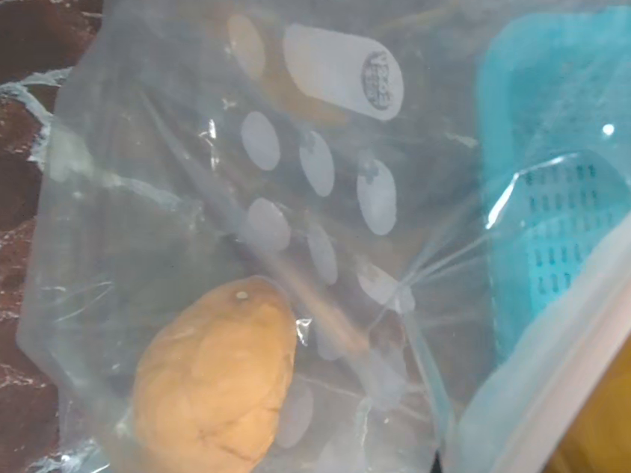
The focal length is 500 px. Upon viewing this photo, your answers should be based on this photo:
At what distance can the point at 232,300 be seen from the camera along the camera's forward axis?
22.2 cm

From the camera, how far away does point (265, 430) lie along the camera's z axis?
0.694 ft

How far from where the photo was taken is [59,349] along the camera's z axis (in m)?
0.275

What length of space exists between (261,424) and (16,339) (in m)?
0.129

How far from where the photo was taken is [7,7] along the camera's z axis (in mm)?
277

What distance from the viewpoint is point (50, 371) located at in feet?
0.906

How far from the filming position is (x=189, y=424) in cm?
20.5

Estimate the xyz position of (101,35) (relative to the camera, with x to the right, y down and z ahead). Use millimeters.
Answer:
(-100, -94, 277)

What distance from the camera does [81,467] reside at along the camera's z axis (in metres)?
0.277

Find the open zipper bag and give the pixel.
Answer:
(290, 99)

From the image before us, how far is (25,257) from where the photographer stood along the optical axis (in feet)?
0.907

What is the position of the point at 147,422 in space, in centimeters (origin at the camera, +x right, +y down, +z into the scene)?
(-5.4, 6.0, 21.1)
